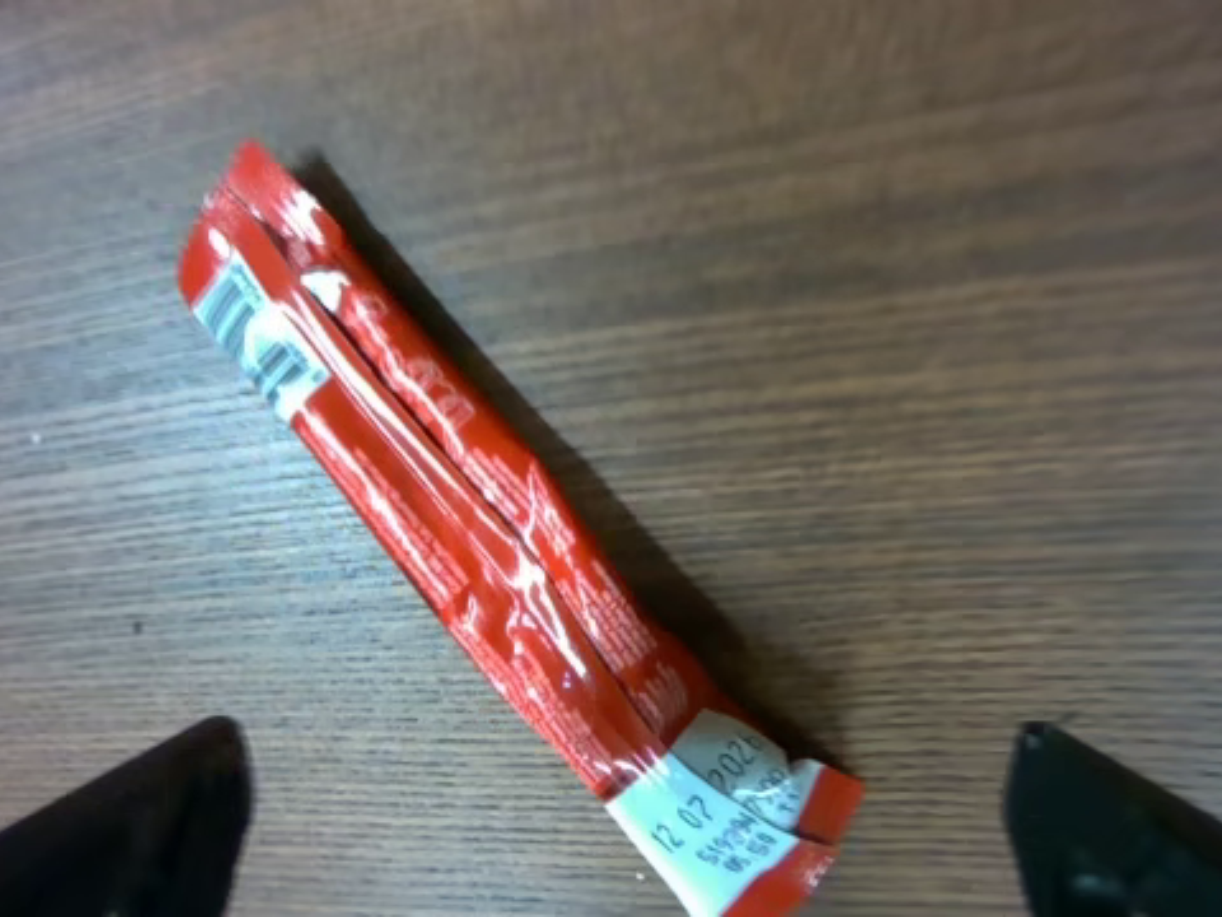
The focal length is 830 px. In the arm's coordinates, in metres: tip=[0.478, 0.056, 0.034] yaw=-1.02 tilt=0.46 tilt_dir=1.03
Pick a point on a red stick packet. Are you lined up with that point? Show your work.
Red stick packet: pixel (729, 813)
Spot straight below the gripper: (676, 680)
Error right in the image ≈ 0.009 m
Error up in the image ≈ -0.018 m
Image right, in the arm's axes = (cos(yaw), sin(yaw)) = (cos(-1.02), sin(-1.02)) = (0.523, -0.852)
Image up, in the arm's axes = (-sin(yaw), cos(yaw)) = (0.852, 0.523)
Move = error right × image right + error up × image up = 0.009 × (0.523, -0.852) + (-0.018) × (0.852, 0.523) = (-0.011, -0.017) m
New position = tip + move = (0.478, 0.056) + (-0.011, -0.017) = (0.467, 0.039) m
Distance to move = √((-0.011)² + (-0.017)²) = 0.02025 m
Lined up (within 0.02 m)? 0.02025 ≥ 0.02, so no
